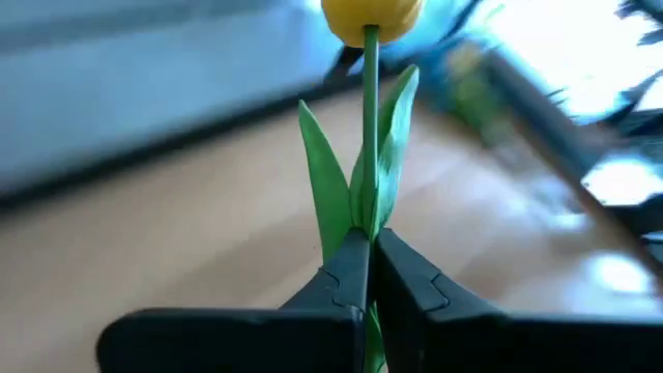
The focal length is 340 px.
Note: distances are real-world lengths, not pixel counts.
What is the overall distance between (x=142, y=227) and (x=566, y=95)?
0.64 meters

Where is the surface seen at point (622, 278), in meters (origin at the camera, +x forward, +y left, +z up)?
(0.399, -0.346, -0.106)

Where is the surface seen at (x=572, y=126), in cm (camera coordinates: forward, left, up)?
(51.3, -36.8, 9.8)

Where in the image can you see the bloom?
[372,11]

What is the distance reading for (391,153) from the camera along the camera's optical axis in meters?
0.12

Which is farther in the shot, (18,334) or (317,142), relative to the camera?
(18,334)

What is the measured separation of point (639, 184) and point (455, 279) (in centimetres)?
36.3

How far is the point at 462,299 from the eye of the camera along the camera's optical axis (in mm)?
65

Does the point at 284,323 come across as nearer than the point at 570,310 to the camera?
Yes

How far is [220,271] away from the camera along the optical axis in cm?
26.2

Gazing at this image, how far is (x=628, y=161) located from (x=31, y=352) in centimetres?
71.8

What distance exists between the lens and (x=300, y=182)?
0.33m

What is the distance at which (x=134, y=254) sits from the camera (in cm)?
24.9

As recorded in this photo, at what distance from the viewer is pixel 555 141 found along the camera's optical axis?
1.598ft

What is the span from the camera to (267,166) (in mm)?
321

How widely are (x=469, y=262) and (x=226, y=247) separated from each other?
238 mm

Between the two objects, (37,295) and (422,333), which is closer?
(422,333)

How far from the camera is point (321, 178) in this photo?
0.12m
